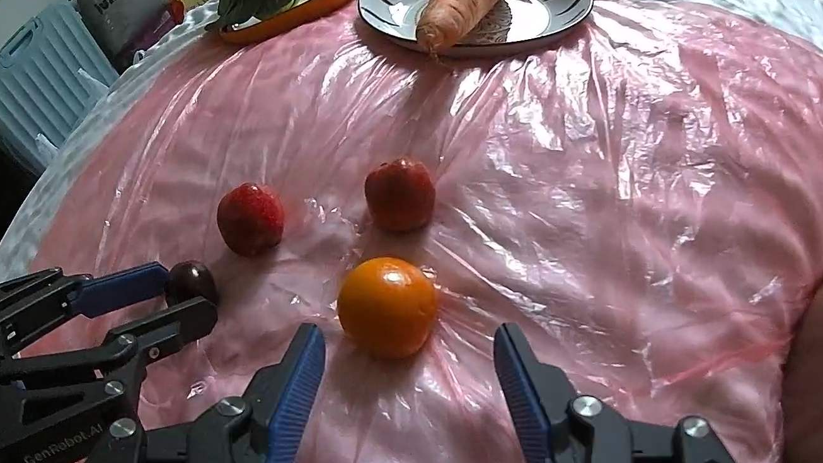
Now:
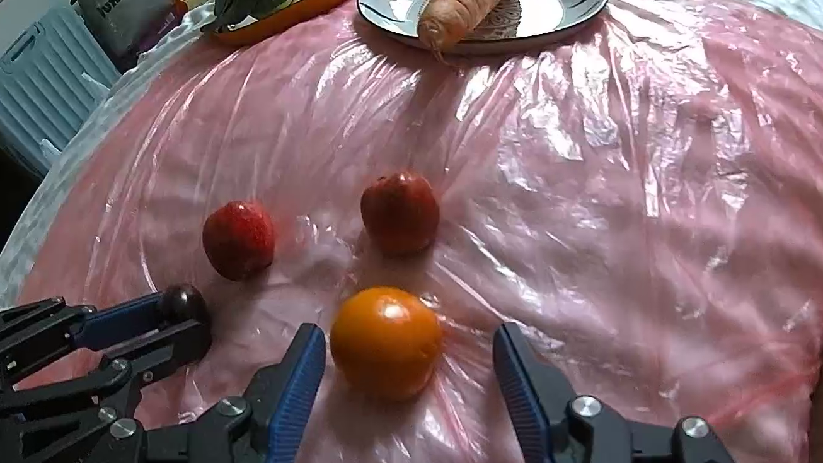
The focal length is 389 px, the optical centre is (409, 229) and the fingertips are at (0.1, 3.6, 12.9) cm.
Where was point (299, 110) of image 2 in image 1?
[304, 105]
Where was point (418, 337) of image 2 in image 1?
[418, 298]
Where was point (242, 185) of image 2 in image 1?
[251, 173]
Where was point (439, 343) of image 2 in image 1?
[435, 308]
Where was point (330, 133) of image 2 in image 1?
[334, 126]
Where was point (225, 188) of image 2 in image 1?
[235, 175]
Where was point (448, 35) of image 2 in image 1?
[445, 39]
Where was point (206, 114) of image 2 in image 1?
[215, 107]
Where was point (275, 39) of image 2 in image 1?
[280, 39]
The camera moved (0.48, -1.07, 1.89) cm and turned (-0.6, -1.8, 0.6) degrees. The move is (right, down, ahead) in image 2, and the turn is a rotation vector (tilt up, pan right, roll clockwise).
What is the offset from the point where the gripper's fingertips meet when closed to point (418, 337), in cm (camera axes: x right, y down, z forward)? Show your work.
In image 1: (418, 298)
Lens distortion: small
Without the rotation = (418, 298) rotated by (0.6, 1.8, -0.6) degrees = (431, 294)
Shift in y = 294 - 337 = -43 px
Pixels from centre = 294 - 229 = 65 px
Depth = (focal length * move down - pixels from centre * move ahead) / shift = (389 * (-1.07) - 65 * 1.89) / (-43) = (-416.23 - 122.85) / (-43) = -539.08 / (-43) = 12.5 cm
Right of the camera = (x - centre x) * depth / focal length = (418 - 409) * 12.5 / 389 = 0.3 cm
Down from the camera = (y - centre y) * depth / focal length = (337 - 229) * 12.5 / 389 = 3.5 cm
From the fingertips = (right, down, depth) - fingertips = (0.3, 3.5, 12.5) - (0.1, 3.6, 12.9) = (0.2, -0.1, -0.4) cm
Between the fingers? yes
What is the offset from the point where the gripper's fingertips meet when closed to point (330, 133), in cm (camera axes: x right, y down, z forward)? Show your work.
In image 1: (334, 126)
Lens distortion: small
Without the rotation = (334, 126) rotated by (0.6, 1.8, -0.6) degrees = (345, 123)
Shift in x = 345 - 330 = 15 px
Pixels from centre = 345 - 409 = -64 px
Depth = (focal length * move right - pixels from centre * move ahead) / shift = (389 * 0.48 - (-64) * 1.89) / 15 = (186.72 - (-120.96)) / 15 = 307.68 / 15 = 20.5 cm
Right of the camera ~ -4.3 cm
Down from the camera ~ -5.2 cm
From the fingertips = (right, down, depth) - fingertips = (-4.3, -5.2, 20.5) - (0.1, 3.6, 12.9) = (-4.4, -8.8, 7.6) cm
Between the fingers? no
